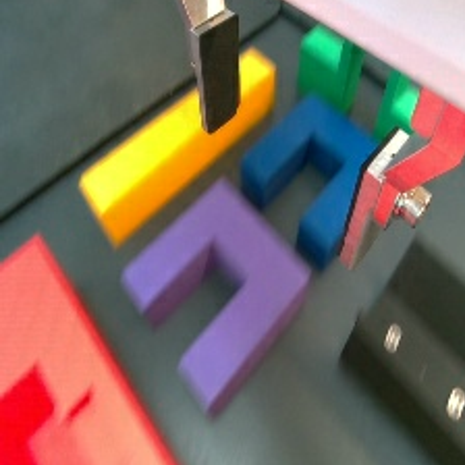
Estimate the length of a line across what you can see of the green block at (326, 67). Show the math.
Real size ≈ 6.6 cm
Edge pixels: (298, 55), (358, 80)
Apparent size = √((358 − 298)² + (80 − 55)²) = 65 px
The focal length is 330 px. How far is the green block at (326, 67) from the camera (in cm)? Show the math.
Distance = focal length × real size / apparent size = 330 × 6.6 / 65 = 33.5 cm
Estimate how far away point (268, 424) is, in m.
0.22
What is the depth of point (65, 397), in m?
0.18
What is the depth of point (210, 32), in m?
0.15
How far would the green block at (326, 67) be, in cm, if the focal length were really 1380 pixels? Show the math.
Distance = focal length × real size / apparent size = 1380 × 6.6 / 65 = 140.1 cm
